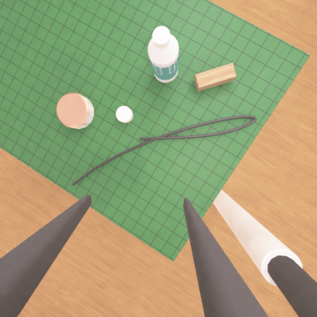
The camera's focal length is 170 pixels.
farther target (the cap at (x=124, y=114), pixel (x=81, y=232)) - Pixel (x=81, y=232).
farther target (pixel (x=80, y=296), the bottle at (x=164, y=55)) - Pixel (x=80, y=296).
farther target (pixel (x=10, y=219), the block at (x=215, y=77)) - Pixel (x=10, y=219).
